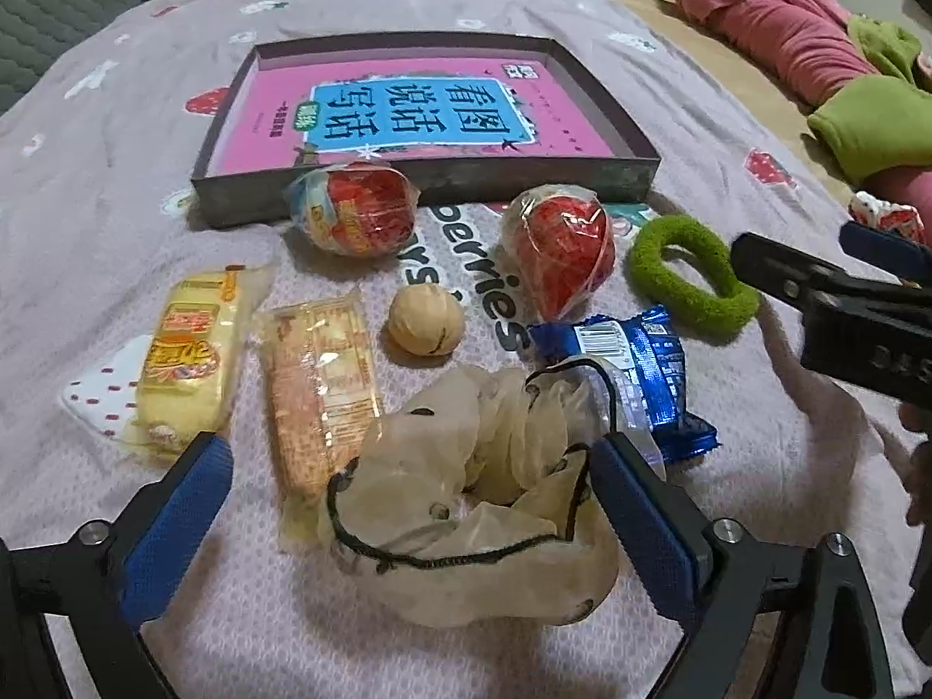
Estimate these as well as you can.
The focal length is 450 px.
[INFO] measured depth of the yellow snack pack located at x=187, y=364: 6.2 inches.
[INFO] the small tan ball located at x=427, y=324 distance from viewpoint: 7.2 inches.
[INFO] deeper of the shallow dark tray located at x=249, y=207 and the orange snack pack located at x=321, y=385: The shallow dark tray.
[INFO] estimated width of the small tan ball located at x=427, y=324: 1.3 inches.
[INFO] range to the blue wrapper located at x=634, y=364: 6.4 inches.
